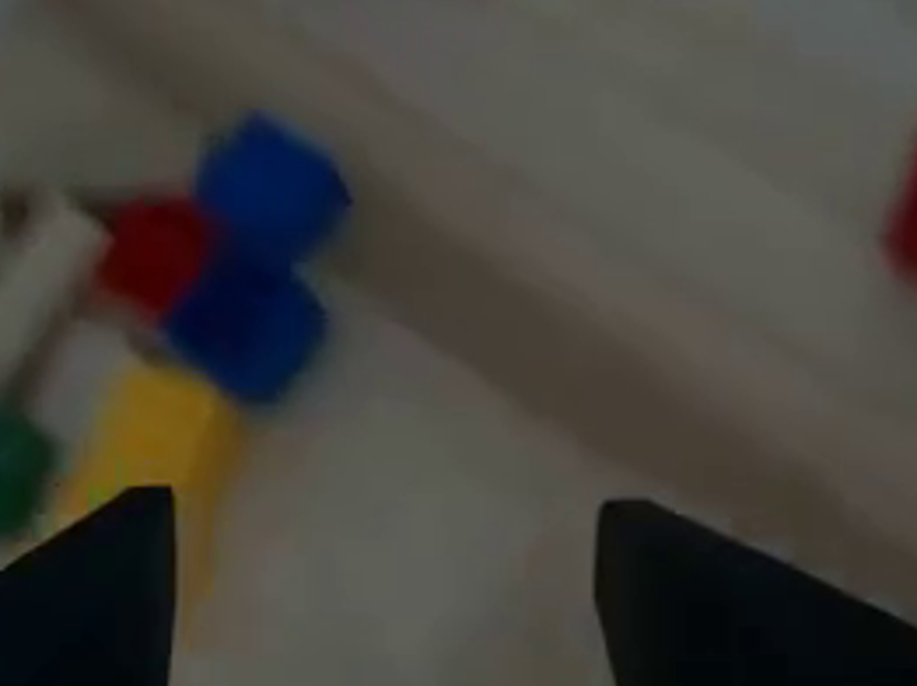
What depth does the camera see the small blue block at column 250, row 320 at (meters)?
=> Around 0.299 m.
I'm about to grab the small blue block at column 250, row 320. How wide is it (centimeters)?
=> Around 3.7 cm.
